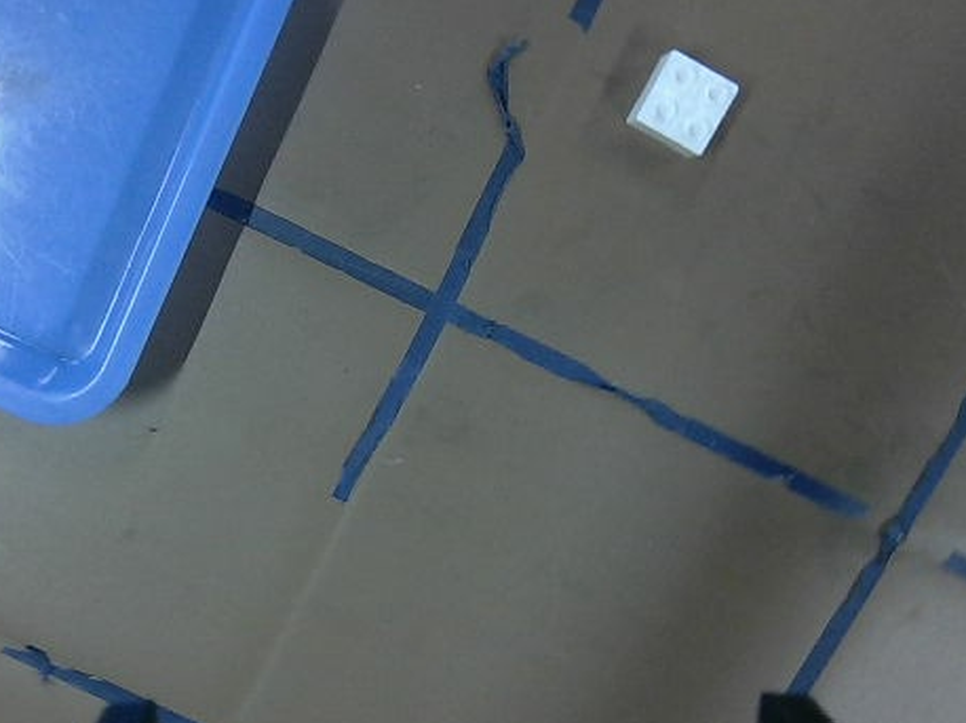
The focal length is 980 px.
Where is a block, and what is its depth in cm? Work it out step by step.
Position in the image: (682, 104)
Opposite edges: (662, 140), (705, 65)
Span in the image = √((705 - 662)² + (140 - 65)²) = 86 px
True span ≈ 3.5 cm
Depth = focal length · true span / span in the image = 980 · 3.5 / 86 = 39.9 cm
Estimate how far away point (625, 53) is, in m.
0.422
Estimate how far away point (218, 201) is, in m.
0.435
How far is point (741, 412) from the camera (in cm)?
44.7
